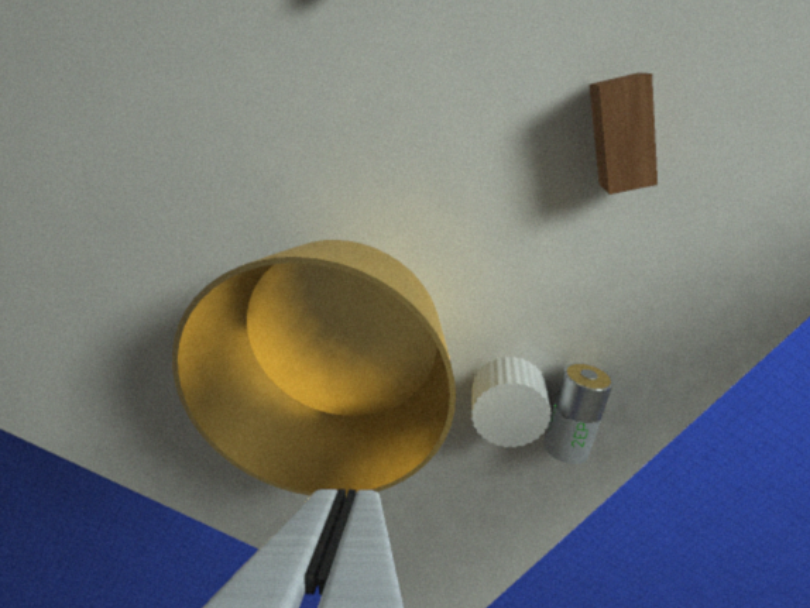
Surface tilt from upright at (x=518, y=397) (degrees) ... 90
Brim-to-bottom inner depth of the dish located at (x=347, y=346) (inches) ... 2.0
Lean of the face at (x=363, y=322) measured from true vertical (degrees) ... 90
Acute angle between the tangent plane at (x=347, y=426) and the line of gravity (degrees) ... 11
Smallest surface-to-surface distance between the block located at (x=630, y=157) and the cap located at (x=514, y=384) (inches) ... 3.9
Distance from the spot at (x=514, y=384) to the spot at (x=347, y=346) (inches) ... 3.6
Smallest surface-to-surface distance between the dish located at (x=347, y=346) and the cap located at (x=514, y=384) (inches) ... 0.7
